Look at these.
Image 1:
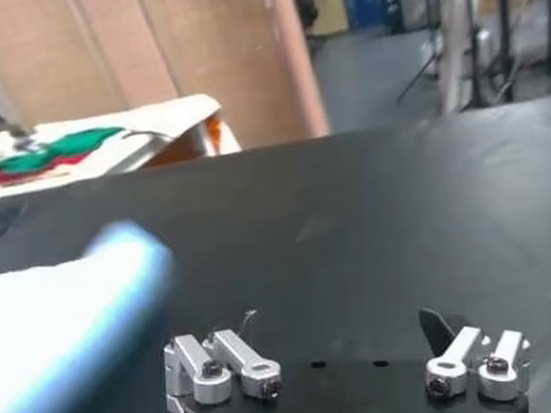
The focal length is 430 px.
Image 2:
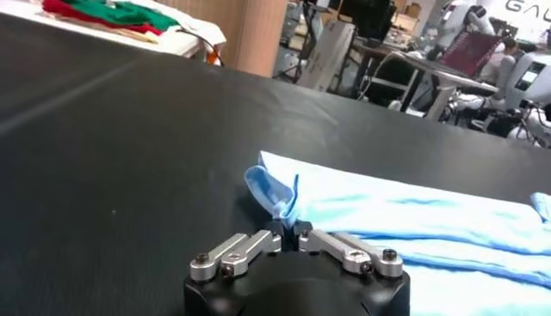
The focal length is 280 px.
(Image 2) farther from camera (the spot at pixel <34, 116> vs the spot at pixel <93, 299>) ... the spot at pixel <34, 116>
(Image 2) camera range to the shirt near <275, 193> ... 25.3 cm
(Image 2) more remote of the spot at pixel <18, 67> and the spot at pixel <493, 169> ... the spot at pixel <493, 169>
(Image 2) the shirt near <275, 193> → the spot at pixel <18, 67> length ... 38.3 cm
